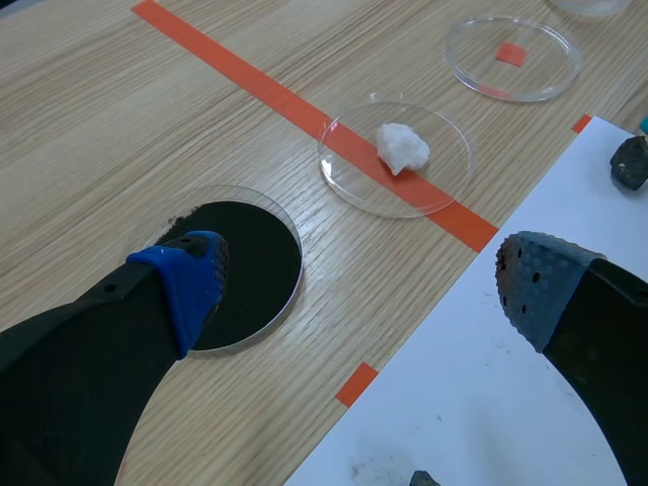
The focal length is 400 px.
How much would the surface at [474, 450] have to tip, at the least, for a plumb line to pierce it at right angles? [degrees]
0 degrees
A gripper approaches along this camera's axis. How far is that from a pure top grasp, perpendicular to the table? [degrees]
30 degrees
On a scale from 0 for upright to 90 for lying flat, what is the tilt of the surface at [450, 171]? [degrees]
89 degrees
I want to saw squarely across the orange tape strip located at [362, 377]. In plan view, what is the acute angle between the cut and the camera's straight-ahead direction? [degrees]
47 degrees
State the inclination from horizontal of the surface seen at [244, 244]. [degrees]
3 degrees
